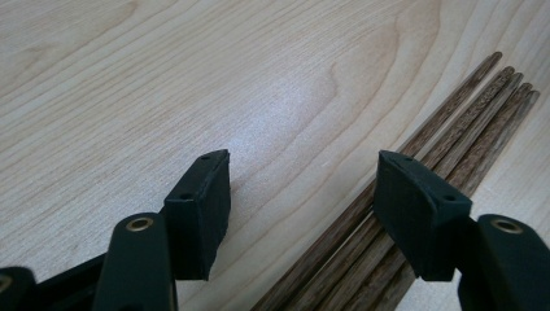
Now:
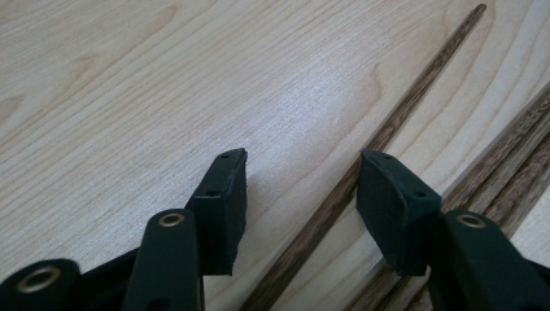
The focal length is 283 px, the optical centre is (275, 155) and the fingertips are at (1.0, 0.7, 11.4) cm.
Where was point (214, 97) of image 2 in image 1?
[173, 92]
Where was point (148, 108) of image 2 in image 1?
[103, 101]
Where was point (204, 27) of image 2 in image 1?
[165, 24]
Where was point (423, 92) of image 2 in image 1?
[376, 91]
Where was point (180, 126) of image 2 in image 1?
[137, 119]
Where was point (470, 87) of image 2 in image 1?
[418, 87]
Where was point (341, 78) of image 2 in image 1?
[299, 76]
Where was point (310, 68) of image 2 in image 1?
[269, 65]
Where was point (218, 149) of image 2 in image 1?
[174, 142]
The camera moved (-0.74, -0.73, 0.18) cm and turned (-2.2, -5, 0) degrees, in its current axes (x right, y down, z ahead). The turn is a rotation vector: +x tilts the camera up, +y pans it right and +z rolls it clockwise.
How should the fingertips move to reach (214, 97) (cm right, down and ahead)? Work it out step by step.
Match in image 1: (173, 92)
Lens distortion: small
With the camera's turn undone = (173, 92) rotated by (2.2, 5, 0) degrees = (199, 82)
Parallax in x = 199 - 214 = -15 px
Pixels from centre = 199 - 275 = -76 px
Depth = (focal length * move right - pixels from centre * move ahead) / parallax = (283 * (-0.74) - (-76) * 0.18) / (-15) = (-209.42 - (-13.68)) / (-15) = -195.74 / (-15) = 13.0 cm
Right of the camera = (x - centre x) * depth / focal length = (214 - 275) * 13.0 / 283 = -2.8 cm
Down from the camera = (y - centre y) * depth / focal length = (97 - 155) * 13.0 / 283 = -2.7 cm
Offset = (right, down, depth) - fingertips = (-2.8, -2.7, 13.0) - (1.0, 0.7, 11.4) = (-3.8, -3.4, 1.6) cm
Between the fingers? no
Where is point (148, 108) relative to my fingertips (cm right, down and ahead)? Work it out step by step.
Match in image 1: (103, 101)
Lens distortion: small
With the camera's turn undone = (103, 101) rotated by (2.2, 5, 0) degrees = (134, 92)
Parallax in y = 92 - 108 = -16 px
Pixels from centre = 92 - 155 = -63 px
Depth = (focal length * move down - pixels from centre * move ahead) / parallax = (283 * (-0.73) - (-63) * 0.18) / (-16) = (-206.59 - (-11.34)) / (-16) = -195.25 / (-16) = 12.2 cm
Right of the camera = (x - centre x) * depth / focal length = (148 - 275) * 12.2 / 283 = -5.5 cm
Down from the camera = (y - centre y) * depth / focal length = (108 - 155) * 12.2 / 283 = -2.0 cm
Offset = (right, down, depth) - fingertips = (-5.5, -2.0, 12.2) - (1.0, 0.7, 11.4) = (-6.5, -2.7, 0.8) cm
Between the fingers? no
